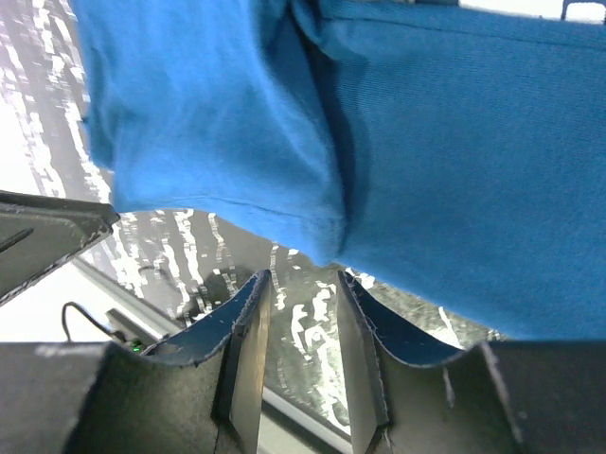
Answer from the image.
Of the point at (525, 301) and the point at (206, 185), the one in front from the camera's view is the point at (525, 301).
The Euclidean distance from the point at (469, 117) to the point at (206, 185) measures 11.6 centimeters.
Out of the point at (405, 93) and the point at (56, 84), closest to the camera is the point at (405, 93).
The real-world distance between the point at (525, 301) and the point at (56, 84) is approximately 39.4 centimeters.
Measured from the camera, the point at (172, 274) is 31.5 centimeters away.
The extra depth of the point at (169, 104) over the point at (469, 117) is 9.0 centimeters.
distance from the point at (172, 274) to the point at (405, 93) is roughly 25.6 centimeters
